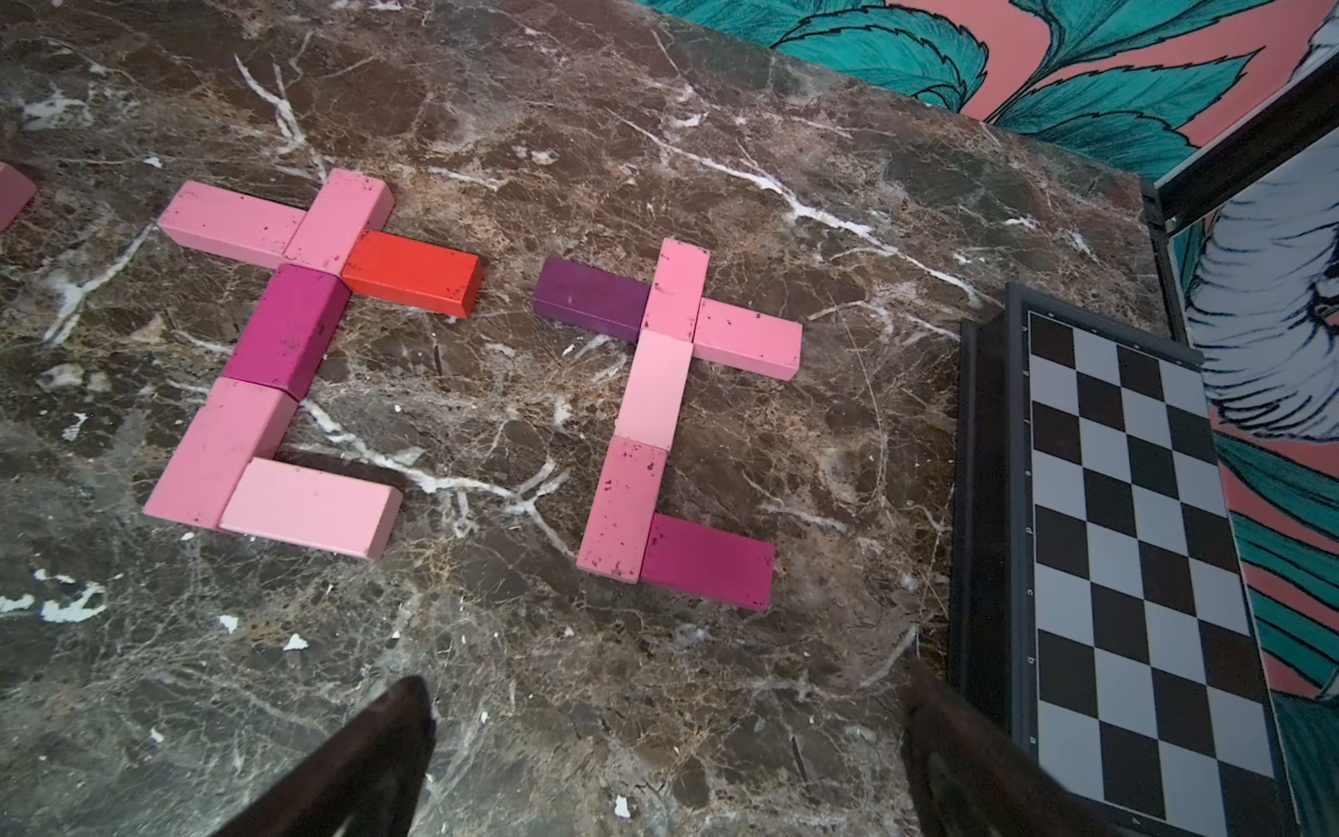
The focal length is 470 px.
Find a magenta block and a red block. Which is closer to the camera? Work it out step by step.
Magenta block: at (704, 562), depth ≈ 21.8 cm
Red block: at (429, 277), depth ≈ 24.3 cm
Compare the depths: 21.8 < 24.3
Closer to the camera: magenta block
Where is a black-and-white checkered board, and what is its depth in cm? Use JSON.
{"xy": [1155, 719], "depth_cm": 20.3}
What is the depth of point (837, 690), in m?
0.222
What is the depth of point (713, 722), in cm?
20.9
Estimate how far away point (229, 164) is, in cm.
26.2
